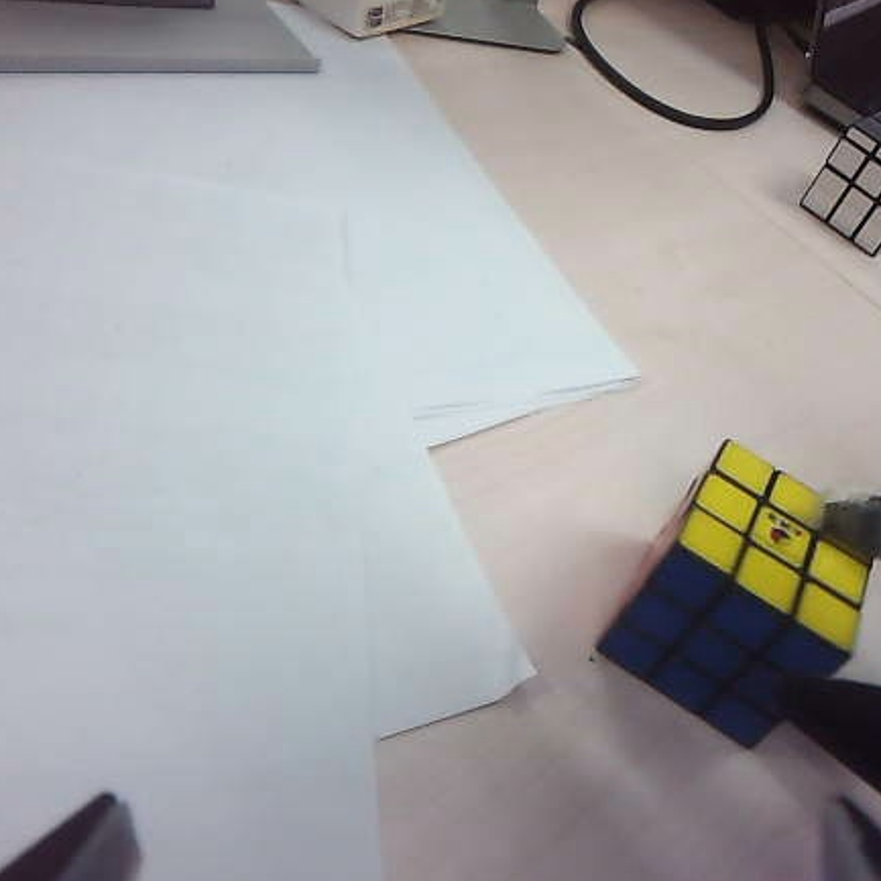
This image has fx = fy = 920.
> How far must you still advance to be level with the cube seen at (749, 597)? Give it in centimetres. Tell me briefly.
13.5 cm ahead.
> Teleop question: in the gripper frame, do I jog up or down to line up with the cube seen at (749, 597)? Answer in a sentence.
Move the gripper down.
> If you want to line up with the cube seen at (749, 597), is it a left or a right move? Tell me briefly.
Looks like right.
